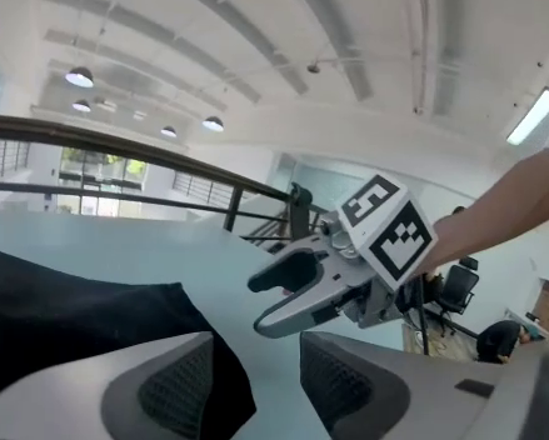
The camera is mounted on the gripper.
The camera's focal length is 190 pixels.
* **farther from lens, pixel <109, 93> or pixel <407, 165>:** pixel <109, 93>
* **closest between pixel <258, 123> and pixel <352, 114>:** pixel <352, 114>
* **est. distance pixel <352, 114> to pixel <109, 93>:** 23.0 ft
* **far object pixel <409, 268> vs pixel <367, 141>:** pixel <367, 141>
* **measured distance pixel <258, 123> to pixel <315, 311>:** 19.4 ft
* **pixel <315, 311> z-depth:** 0.5 ft
